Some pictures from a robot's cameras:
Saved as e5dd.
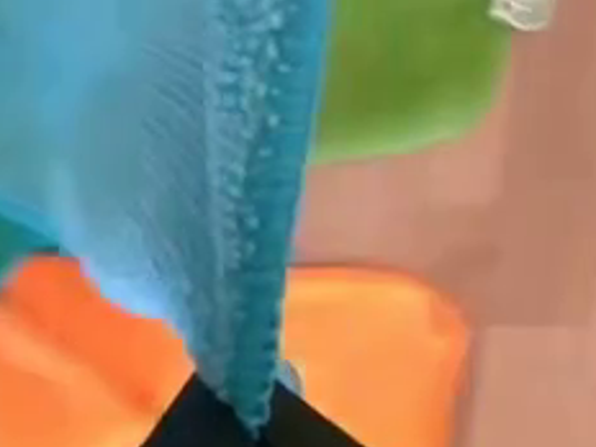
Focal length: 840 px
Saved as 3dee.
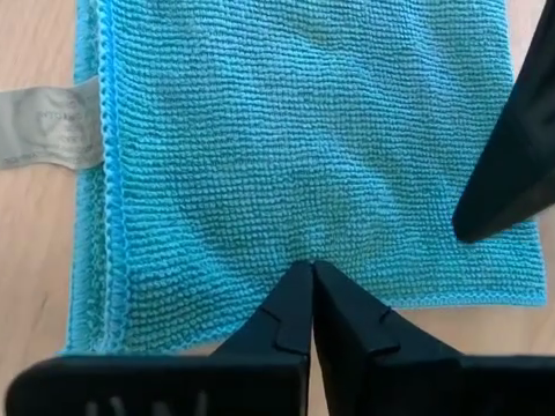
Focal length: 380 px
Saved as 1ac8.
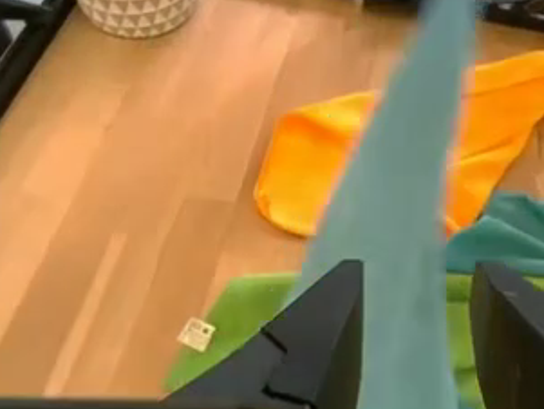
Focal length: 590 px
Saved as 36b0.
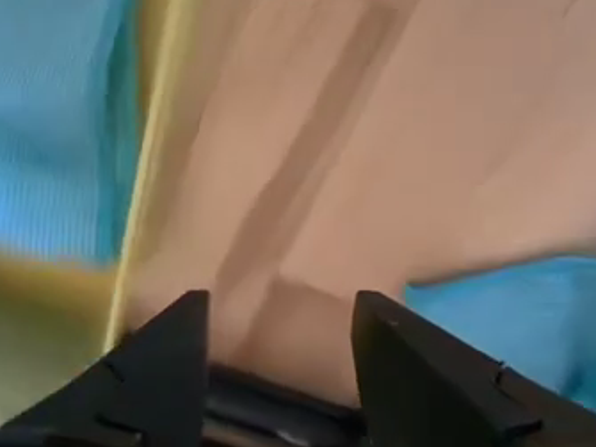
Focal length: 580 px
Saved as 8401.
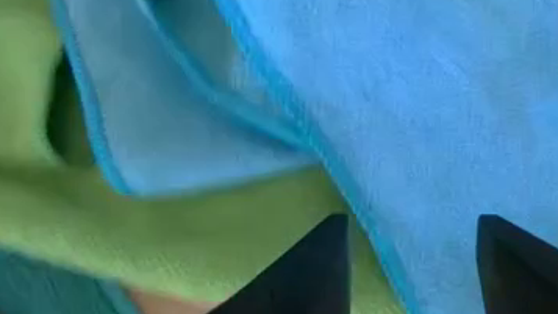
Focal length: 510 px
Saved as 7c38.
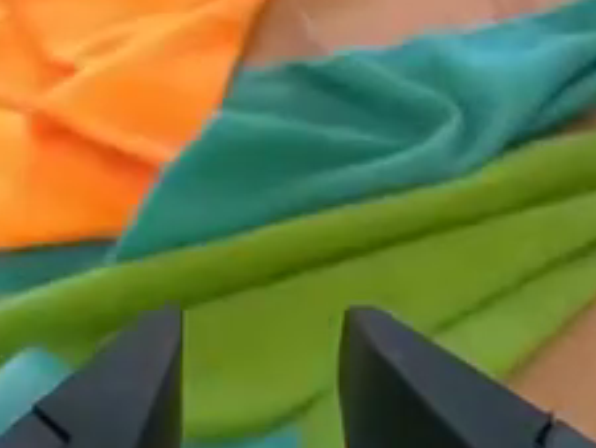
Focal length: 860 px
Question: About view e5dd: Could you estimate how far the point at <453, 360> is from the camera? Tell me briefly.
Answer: Estimated at 13.9 inches.

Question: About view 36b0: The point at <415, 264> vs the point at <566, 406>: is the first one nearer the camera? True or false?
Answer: false

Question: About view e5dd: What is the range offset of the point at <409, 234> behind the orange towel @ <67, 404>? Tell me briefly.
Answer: 2.8 inches, approximately.

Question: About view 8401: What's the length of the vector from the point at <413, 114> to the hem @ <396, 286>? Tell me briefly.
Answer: It's about 2.1 inches.

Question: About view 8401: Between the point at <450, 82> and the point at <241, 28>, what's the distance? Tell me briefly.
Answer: Somewhere around 2.6 inches.

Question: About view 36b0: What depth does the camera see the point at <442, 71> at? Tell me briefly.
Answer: The camera is 7.2 inches from the point at <442, 71>.

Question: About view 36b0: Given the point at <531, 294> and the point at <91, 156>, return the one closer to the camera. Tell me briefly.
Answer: The point at <91, 156> is the nearer one.

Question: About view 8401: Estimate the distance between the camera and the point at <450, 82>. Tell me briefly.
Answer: The point at <450, 82> sits about 6.0 inches away.

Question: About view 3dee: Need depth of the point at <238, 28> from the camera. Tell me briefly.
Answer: It's about 4.5 inches away.

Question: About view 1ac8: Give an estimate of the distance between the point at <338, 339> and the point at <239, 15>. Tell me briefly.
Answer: ~25.8 inches

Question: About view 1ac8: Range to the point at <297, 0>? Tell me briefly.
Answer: 27.4 inches, roughly.

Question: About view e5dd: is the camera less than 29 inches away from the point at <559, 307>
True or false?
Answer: true

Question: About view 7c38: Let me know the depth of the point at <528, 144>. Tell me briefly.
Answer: About 15.6 inches from the camera.

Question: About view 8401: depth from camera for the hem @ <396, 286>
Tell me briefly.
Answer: It's roughly 5.9 inches from the lens.

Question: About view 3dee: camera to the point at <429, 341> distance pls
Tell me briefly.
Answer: Looks like 2.4 inches.

